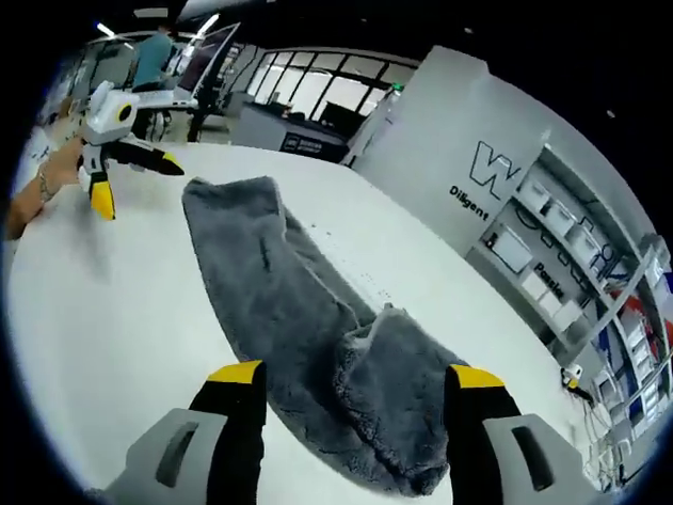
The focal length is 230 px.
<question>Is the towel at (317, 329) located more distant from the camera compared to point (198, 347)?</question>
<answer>yes</answer>
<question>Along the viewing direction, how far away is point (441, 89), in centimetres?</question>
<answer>Point (441, 89) sits about 194.2 centimetres away.</answer>
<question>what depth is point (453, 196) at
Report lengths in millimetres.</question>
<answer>The camera is 2219 millimetres from point (453, 196).</answer>
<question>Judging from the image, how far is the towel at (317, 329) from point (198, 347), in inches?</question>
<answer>~4.9 inches</answer>
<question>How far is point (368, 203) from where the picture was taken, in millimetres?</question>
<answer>About 726 millimetres.</answer>
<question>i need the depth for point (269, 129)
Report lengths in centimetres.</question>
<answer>Maybe 206.2 centimetres.</answer>
